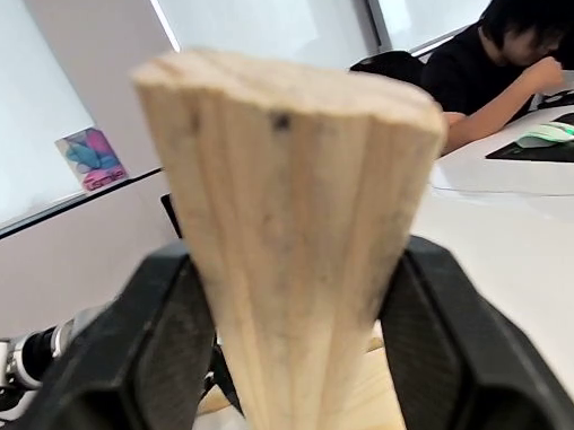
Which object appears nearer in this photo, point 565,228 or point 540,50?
point 565,228

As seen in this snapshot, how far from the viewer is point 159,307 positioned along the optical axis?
0.060m

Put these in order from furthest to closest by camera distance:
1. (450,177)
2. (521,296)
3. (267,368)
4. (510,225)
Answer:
(450,177) → (510,225) → (521,296) → (267,368)

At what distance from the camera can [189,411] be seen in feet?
0.233

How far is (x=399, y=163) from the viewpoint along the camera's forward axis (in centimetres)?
6.0

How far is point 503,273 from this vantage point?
0.422 metres

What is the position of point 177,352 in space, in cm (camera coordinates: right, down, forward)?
(-2.1, 2.7, 6.5)

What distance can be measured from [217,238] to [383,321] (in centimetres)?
4.6

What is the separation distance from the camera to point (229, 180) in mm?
61

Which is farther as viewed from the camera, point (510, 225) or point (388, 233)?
point (510, 225)

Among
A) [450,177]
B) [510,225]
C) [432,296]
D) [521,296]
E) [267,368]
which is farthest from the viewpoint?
[450,177]

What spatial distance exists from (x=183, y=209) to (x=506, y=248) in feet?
1.676

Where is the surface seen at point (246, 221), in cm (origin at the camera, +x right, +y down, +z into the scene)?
(-0.8, 0.1, 6.4)

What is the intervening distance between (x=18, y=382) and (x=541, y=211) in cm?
71.2

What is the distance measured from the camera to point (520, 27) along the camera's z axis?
927 millimetres

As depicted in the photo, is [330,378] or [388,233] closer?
[388,233]

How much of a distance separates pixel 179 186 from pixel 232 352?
0.052 metres

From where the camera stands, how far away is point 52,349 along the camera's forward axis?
0.360 m

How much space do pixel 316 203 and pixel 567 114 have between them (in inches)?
42.53

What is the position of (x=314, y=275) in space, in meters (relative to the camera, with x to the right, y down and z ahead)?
(0.006, 0.013, 0.070)

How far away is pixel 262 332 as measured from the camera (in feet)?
0.267

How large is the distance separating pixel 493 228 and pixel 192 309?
0.558 m

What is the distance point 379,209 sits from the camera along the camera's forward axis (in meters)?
0.064
